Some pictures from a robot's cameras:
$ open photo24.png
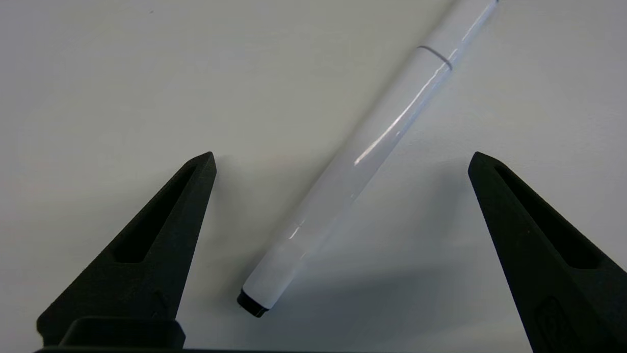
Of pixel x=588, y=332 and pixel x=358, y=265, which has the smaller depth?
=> Pixel x=588, y=332 is closer to the camera.
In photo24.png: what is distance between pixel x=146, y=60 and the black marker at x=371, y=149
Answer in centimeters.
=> It's about 10.0 centimeters.
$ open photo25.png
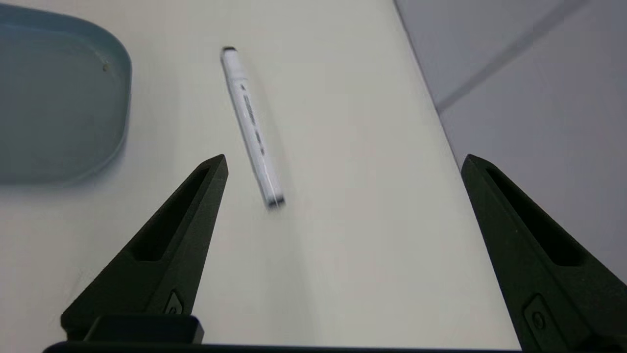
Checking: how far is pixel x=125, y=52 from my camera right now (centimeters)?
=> Close to 24.0 centimeters.
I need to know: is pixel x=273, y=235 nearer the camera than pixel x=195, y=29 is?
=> yep
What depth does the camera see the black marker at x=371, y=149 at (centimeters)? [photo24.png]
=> Depth: 12.4 centimeters.
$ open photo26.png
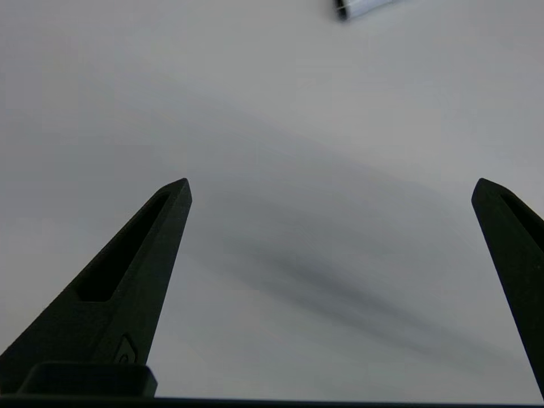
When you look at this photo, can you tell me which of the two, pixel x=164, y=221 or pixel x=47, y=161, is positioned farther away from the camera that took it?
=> That's pixel x=47, y=161.
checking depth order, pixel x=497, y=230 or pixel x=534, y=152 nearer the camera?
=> Pixel x=497, y=230 is the nearer one.
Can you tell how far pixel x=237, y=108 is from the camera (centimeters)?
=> That's 24.2 centimeters.
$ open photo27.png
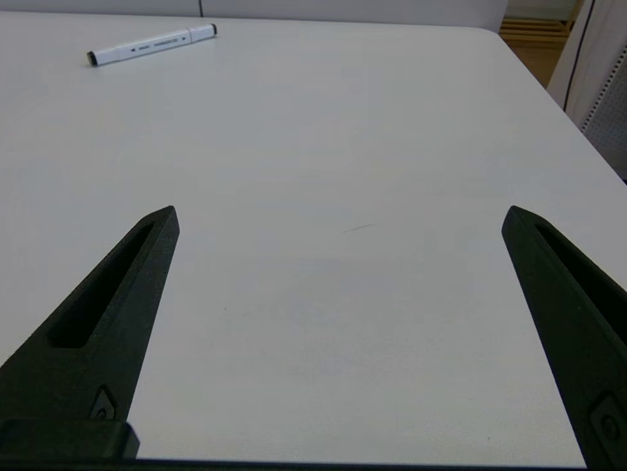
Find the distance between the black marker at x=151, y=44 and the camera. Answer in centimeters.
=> 51.5 centimeters, roughly.
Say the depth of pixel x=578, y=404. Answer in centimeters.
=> That's 8.9 centimeters.
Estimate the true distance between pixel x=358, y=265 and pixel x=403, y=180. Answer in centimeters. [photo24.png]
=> It's about 3.8 centimeters.
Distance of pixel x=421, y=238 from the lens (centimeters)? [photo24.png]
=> Looks like 12.7 centimeters.
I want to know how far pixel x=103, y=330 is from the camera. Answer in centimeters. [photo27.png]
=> Its depth is about 7.9 centimeters.
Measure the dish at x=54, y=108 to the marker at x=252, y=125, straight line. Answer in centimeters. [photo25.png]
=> I'd say 13.4 centimeters.
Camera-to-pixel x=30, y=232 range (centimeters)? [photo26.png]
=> Its depth is about 27.3 centimeters.
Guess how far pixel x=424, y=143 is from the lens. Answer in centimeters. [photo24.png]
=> Pixel x=424, y=143 sits about 13.0 centimeters away.
